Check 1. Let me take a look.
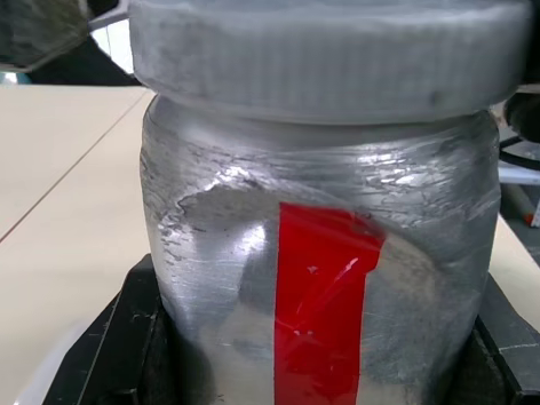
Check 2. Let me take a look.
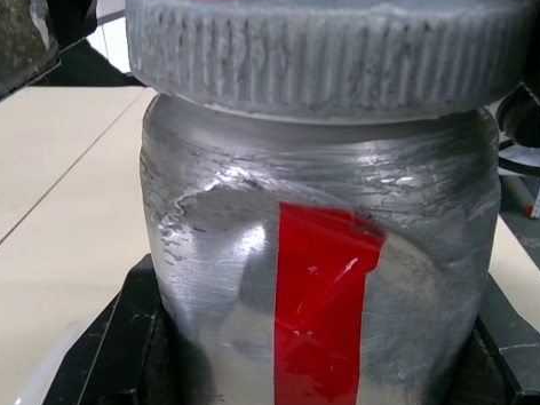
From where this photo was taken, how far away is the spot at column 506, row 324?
0.065 m

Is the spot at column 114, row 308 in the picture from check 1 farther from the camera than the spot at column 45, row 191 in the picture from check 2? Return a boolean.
false

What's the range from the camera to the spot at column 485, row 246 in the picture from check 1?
0.062 m

